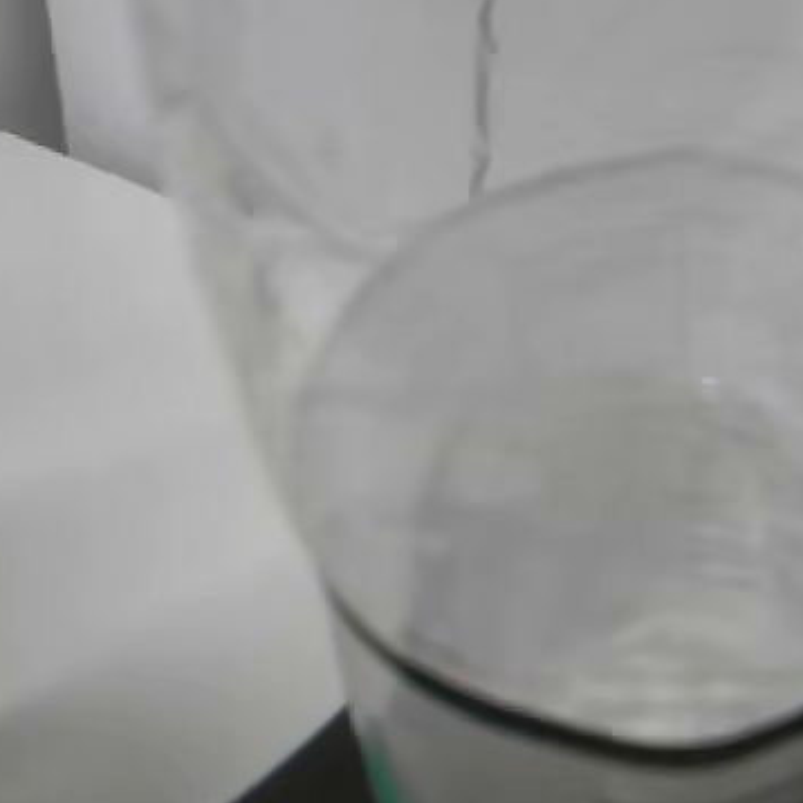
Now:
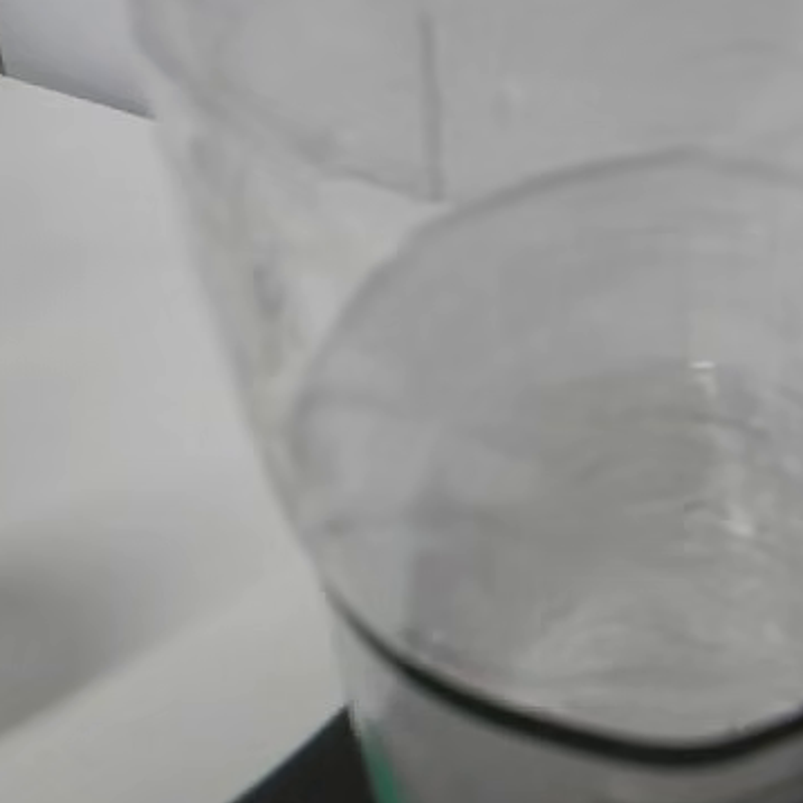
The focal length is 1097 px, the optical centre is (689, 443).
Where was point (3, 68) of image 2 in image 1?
[65, 147]
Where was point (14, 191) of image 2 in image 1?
[71, 279]
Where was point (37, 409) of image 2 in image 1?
[86, 508]
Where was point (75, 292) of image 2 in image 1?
[126, 388]
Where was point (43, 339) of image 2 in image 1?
[95, 435]
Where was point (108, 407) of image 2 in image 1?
[154, 509]
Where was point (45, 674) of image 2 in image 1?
[87, 785]
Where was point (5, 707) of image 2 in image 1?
out of view
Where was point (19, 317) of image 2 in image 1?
[72, 411]
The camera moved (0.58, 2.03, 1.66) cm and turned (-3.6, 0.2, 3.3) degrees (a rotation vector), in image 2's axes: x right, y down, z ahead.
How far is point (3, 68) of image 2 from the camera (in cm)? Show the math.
In image 1: (65, 147)
Lens distortion: small
Without the rotation = (65, 147) rotated by (3.6, -0.2, -3.3) degrees = (30, 109)
Parallax in y = 109 - 68 = 41 px
Pixels from centre = 109 - 443 = -334 px
Depth = (focal length · move down - pixels from centre · move ahead) / parallax = (1097 · 2.03 - (-334) · 1.66) / 41 = (2226.91 - (-554.44)) / 41 = 2781.35 / 41 = 67.8 cm
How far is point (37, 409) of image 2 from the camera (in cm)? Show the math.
In image 1: (86, 508)
Lens distortion: small
Without the rotation = (86, 508) rotated by (3.6, -0.2, -3.3) degrees = (85, 474)
Parallax in y = 474 - 409 = 65 px
Pixels from centre = 474 - 443 = 31 px
Depth = (focal length · move down - pixels from centre · move ahead) / parallax = (1097 · 2.03 - 31 · 1.66) / 65 = (2226.91 - 51.46) / 65 = 2175.45 / 65 = 33.5 cm
